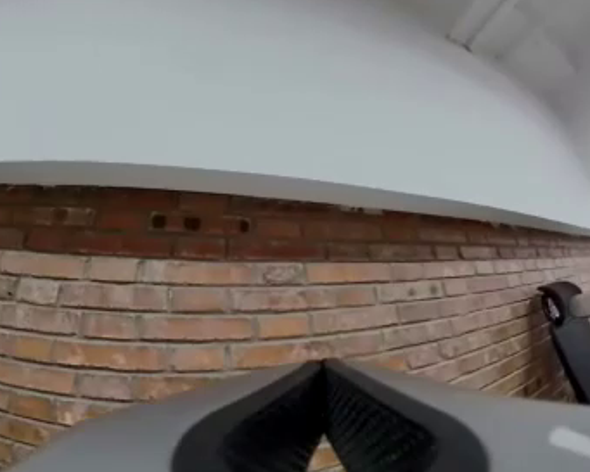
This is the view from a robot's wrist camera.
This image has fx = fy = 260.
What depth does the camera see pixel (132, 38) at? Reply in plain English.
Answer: Roughly 55.9 cm from the viewpoint.
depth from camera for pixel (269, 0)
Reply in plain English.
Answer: 81.5 cm or so.
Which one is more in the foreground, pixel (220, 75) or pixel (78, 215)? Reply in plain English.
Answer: Pixel (78, 215) is the nearer one.
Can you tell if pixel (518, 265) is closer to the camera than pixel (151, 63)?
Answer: no
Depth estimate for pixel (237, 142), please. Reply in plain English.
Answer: Looks like 51.6 cm.
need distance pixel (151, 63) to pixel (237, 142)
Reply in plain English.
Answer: The distance is about 34.7 cm.
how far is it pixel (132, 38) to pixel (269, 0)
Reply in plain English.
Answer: I'd say 57.4 cm.
